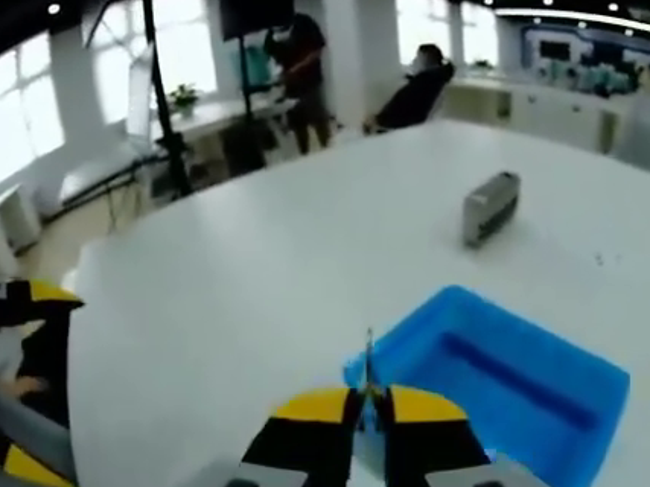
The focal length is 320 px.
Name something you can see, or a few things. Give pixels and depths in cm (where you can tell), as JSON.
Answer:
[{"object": "container", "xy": [515, 396], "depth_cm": 20.0}, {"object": "tweezers", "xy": [366, 359]}]

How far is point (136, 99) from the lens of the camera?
0.66 m

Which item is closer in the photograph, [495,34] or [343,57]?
[343,57]

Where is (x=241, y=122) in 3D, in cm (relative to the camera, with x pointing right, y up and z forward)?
(-52.6, 72.5, 182.6)

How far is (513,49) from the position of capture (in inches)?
175.62

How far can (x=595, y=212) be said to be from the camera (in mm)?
402

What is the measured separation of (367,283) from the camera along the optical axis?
14.03 inches

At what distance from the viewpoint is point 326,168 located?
715 millimetres

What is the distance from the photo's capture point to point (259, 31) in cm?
139.5

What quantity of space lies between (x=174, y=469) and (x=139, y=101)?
2.460 feet

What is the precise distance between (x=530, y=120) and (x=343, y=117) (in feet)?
7.88

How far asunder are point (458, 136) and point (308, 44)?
66.89 inches

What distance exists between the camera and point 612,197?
0.43 metres

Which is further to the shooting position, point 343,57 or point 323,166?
point 343,57

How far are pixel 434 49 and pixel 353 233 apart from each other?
5.850 feet

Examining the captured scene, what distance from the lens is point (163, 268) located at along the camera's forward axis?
44.1cm

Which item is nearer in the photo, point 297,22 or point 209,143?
point 297,22

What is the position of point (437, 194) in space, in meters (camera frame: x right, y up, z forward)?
(0.194, 0.085, 0.531)
